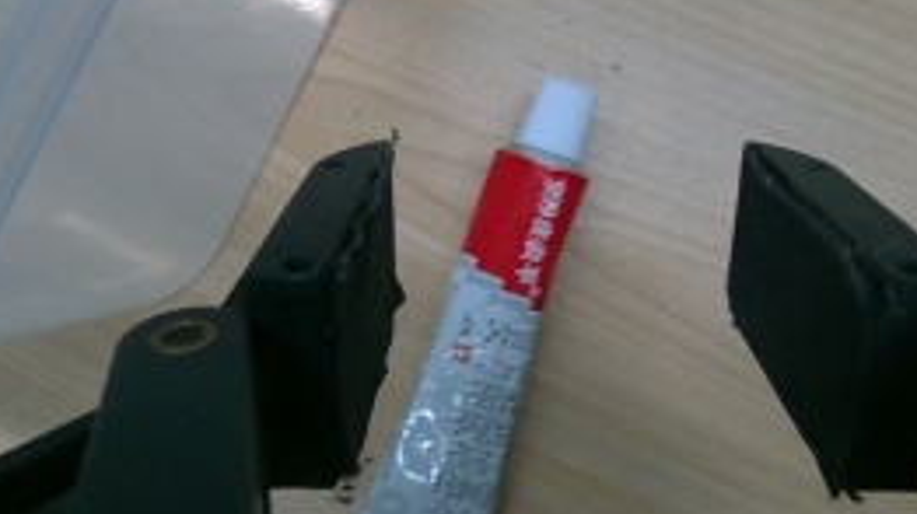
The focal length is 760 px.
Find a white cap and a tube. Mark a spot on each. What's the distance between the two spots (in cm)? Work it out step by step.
White cap: at (554, 131), depth ~ 16.6 cm
Tube: at (432, 505), depth ~ 15.5 cm
Gap across the image ~ 8.1 cm
Depth gap = 16.6 - 15.5 = 1.1 cm
Total distance = sqrt(gap across the image**2 + depth gap**2) = sqrt(8.1**2 + 1.1**2) = 8.2 cm
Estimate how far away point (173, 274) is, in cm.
17.5
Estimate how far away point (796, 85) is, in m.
0.18
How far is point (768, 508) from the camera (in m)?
0.17
